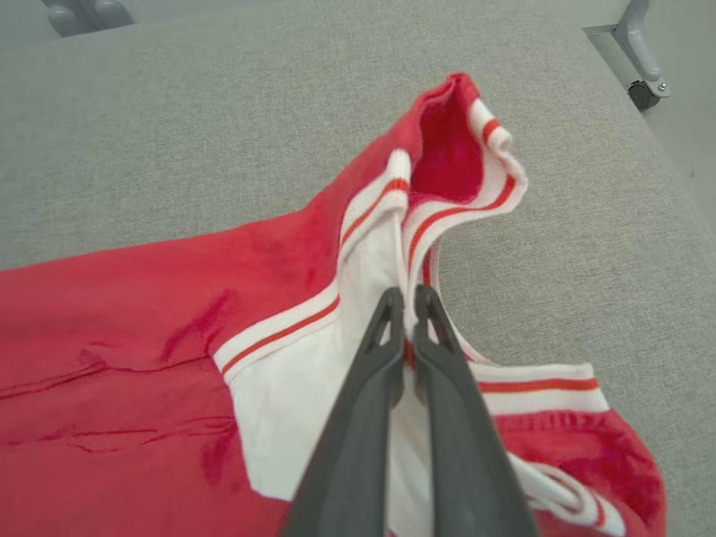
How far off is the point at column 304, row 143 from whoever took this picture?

approximately 24.2 centimeters

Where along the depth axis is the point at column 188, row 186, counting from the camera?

approximately 23.1 centimeters

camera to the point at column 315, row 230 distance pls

approximately 20.4 centimeters

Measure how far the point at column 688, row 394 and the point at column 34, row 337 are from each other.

approximately 34.5 centimeters

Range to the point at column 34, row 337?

approximately 19.2 centimeters

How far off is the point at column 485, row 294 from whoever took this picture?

approximately 20.1 centimeters

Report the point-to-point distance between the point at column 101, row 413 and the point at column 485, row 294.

approximately 20.1 centimeters

